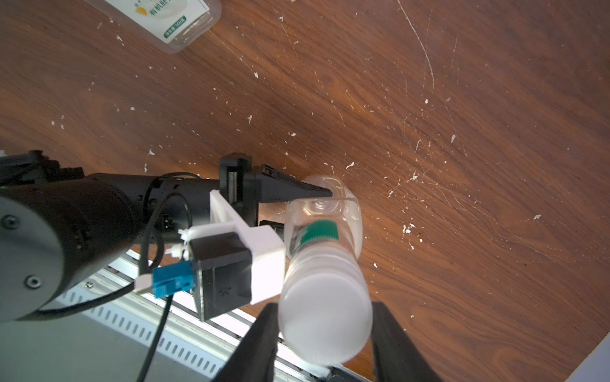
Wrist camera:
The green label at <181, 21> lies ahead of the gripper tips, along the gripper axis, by 8.3in.
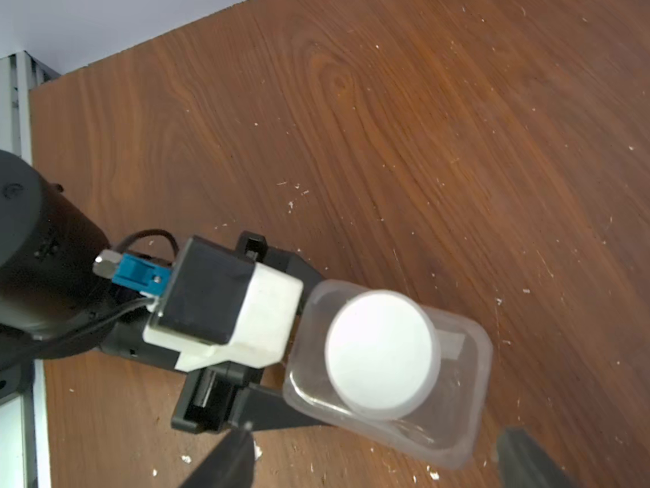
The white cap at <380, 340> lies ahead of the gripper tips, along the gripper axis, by 1.6in.
